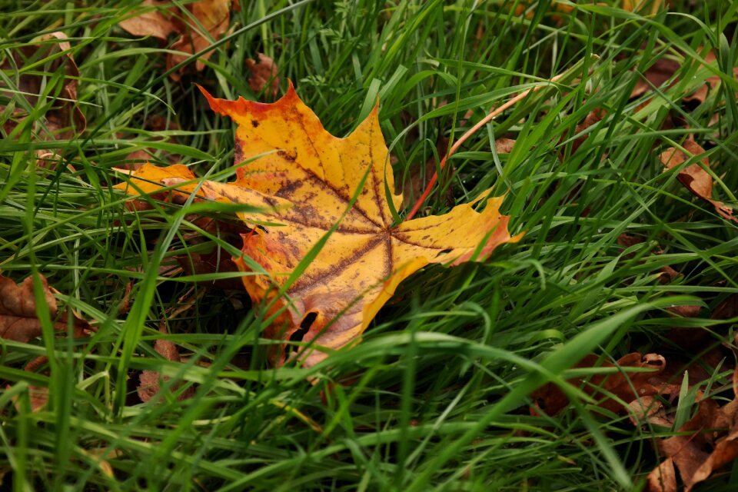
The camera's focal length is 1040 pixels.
camera to the dry brown leaf located at [606, 383] distance pls
Around 14.3 inches.
Can you estimate how wide the dried leaf fragment located at [324, 204] actually is?
Around 4.9 inches.
